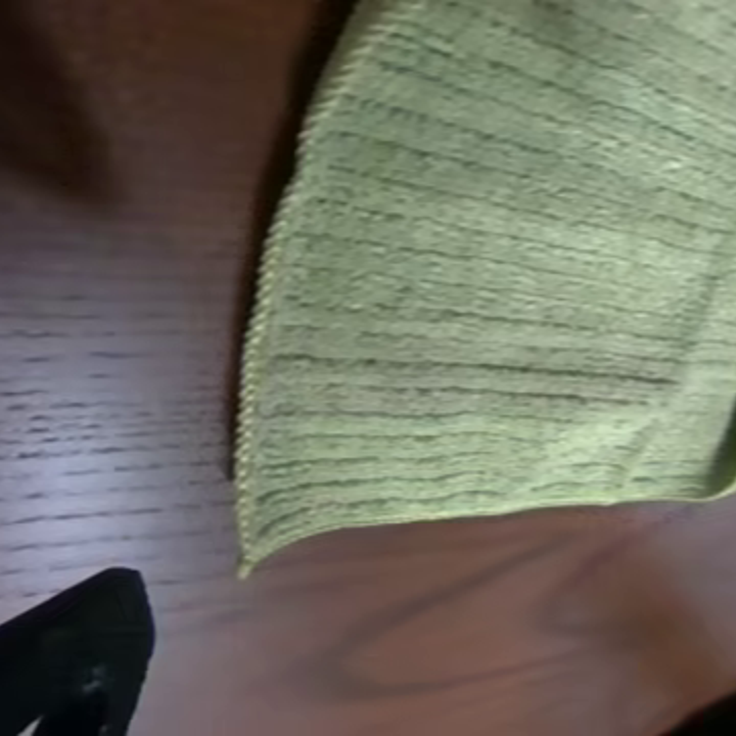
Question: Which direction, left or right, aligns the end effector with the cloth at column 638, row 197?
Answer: Right.

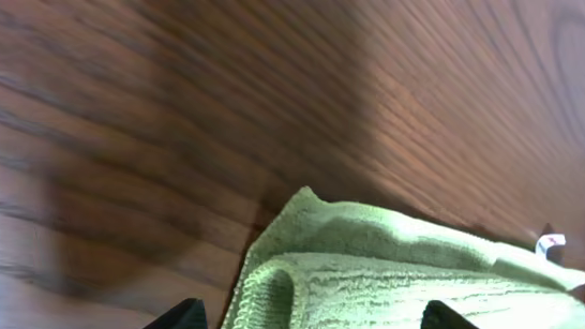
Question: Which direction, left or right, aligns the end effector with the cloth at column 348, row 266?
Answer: Right.

